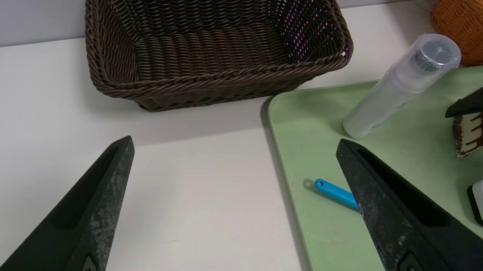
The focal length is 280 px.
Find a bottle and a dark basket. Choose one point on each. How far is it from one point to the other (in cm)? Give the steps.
Bottle: at (400, 85), depth ≈ 26.8 cm
Dark basket: at (214, 80), depth ≈ 29.0 cm
Offset in the image plane ≈ 18.4 cm
Depth offset = 29.0 - 26.8 = 2.2 cm
Total distance = √(offset in the image plane² + depth offset²) = √(18.4² + 2.2²) = 18.5 cm
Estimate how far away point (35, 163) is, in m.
0.358
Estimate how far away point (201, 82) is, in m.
0.289
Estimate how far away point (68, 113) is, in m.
0.389
